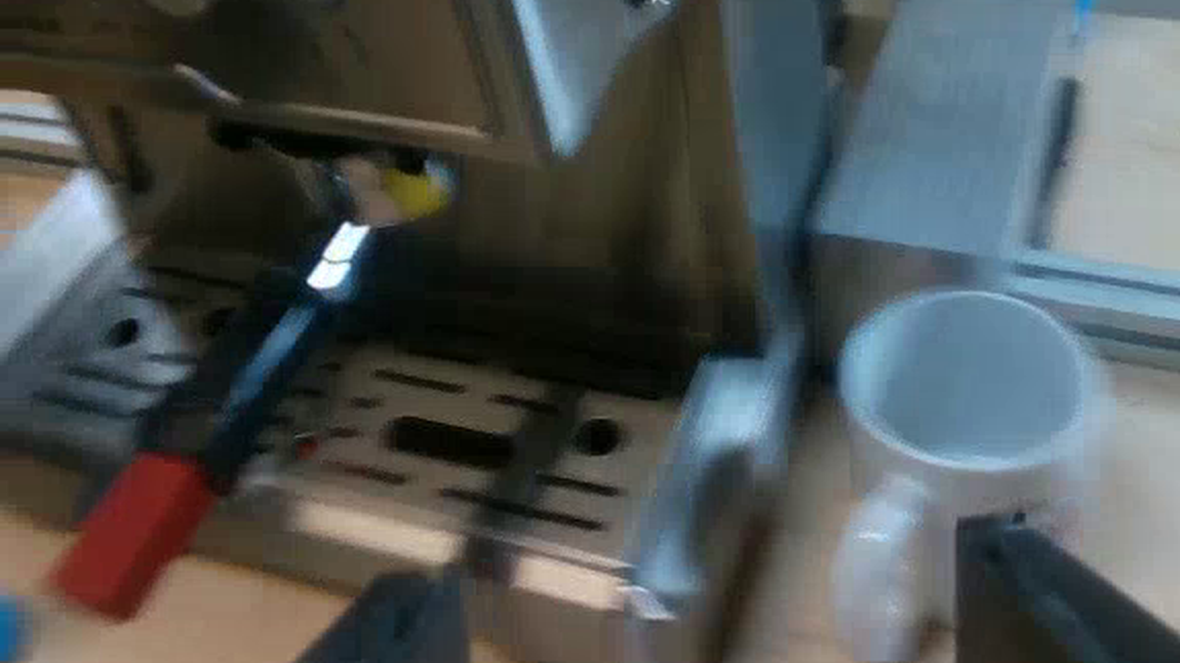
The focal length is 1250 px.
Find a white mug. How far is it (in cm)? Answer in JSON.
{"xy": [955, 436], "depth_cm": 48.5}
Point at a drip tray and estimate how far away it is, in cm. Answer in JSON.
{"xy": [493, 456], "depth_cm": 47.8}
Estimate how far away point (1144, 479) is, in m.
0.49
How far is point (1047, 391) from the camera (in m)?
0.44
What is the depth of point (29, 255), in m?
0.60
